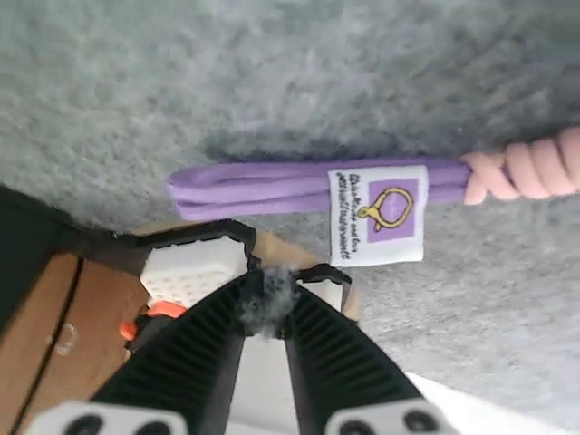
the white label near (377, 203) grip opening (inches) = 1
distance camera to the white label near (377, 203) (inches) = 5
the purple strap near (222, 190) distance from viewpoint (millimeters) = 132
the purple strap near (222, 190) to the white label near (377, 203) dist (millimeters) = 50
